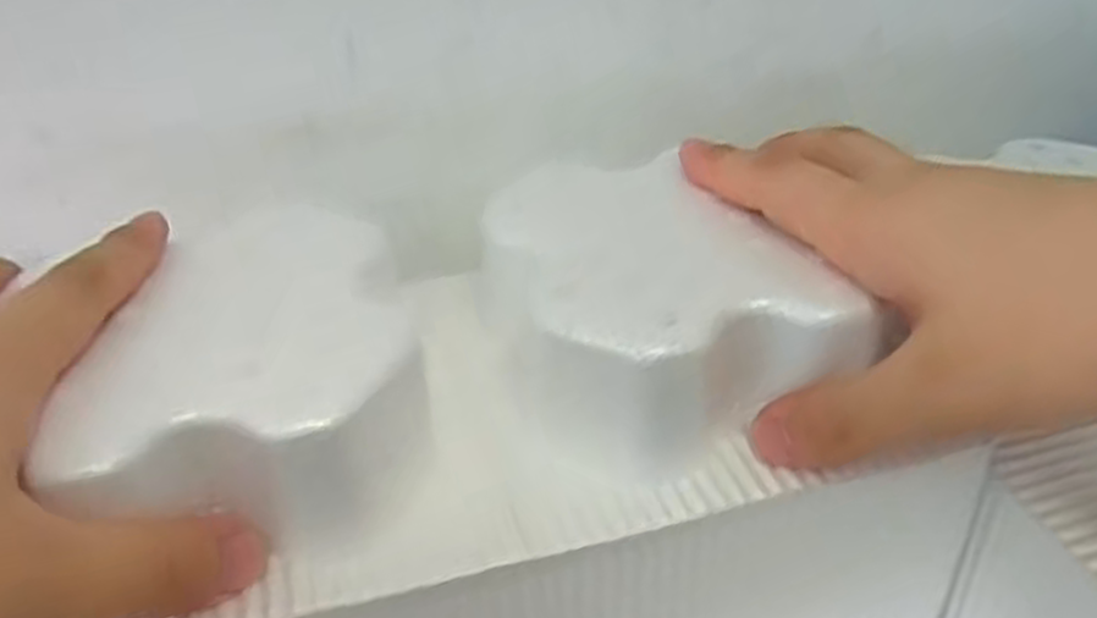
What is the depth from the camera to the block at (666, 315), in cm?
30.6
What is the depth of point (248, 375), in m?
0.252
